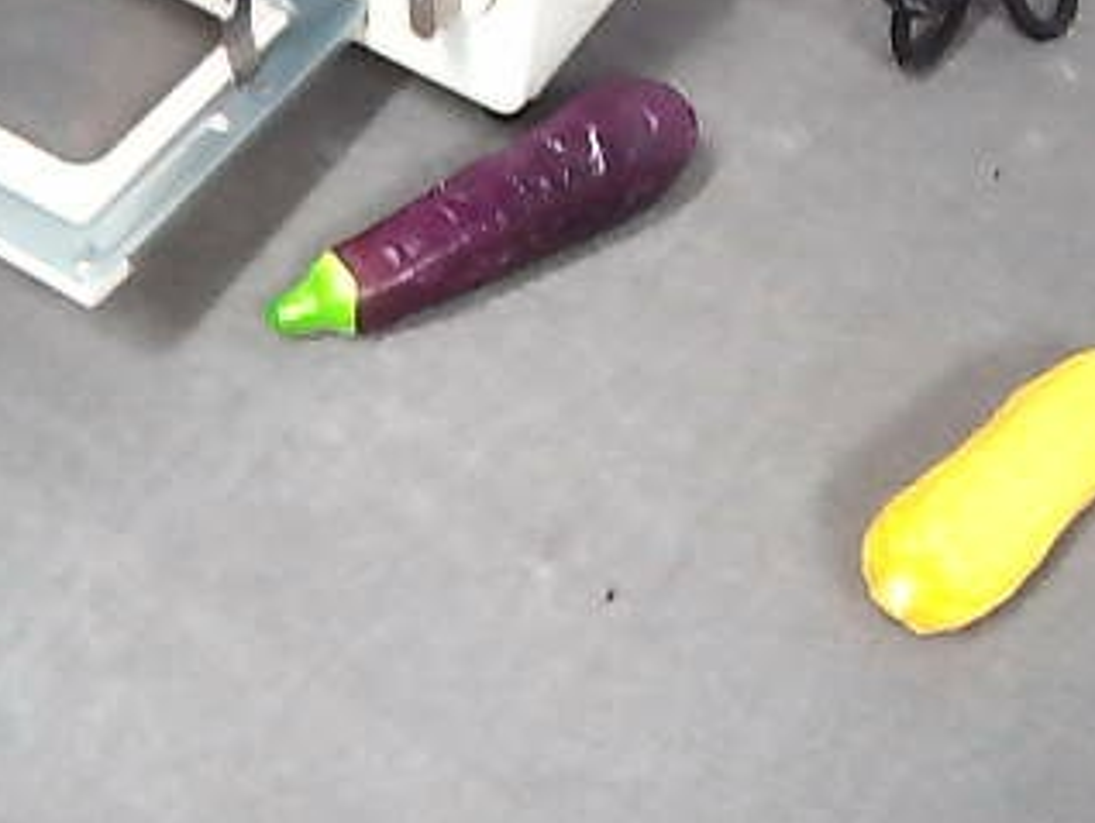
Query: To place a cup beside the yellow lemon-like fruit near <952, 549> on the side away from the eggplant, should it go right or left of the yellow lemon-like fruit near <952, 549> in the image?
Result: right
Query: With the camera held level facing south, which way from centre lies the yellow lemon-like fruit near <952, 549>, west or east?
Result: west
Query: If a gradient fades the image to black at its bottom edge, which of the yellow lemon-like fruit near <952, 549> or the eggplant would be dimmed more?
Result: the yellow lemon-like fruit
